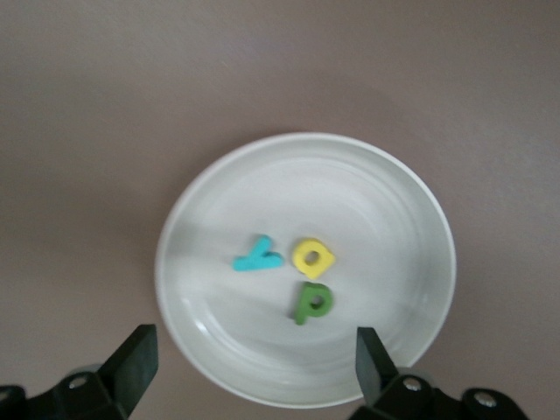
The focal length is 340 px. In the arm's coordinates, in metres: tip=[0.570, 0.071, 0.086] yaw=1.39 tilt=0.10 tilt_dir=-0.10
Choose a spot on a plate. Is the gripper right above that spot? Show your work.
Plate: pixel (331, 188)
Spot straight below the gripper: (264, 269)
Error right in the image: about 0.046 m
Error up in the image: about 0.058 m
Image right, in the arm's axes = (cos(yaw), sin(yaw)) = (cos(1.39), sin(1.39)) = (0.180, 0.984)
Image up, in the arm's axes = (-sin(yaw), cos(yaw)) = (-0.984, 0.180)
Move = error right * image right + error up * image up = 0.046 * (0.180, 0.984) + 0.058 * (-0.984, 0.180) = (-0.049, 0.056) m
New position = tip + move = (0.570, 0.071) + (-0.049, 0.056) = (0.521, 0.127) m
Distance to move = sqrt((-0.049)^2 + 0.056^2) = 0.074 m
Lined up (within 0.02 m)? 0.074 >= 0.02, so no
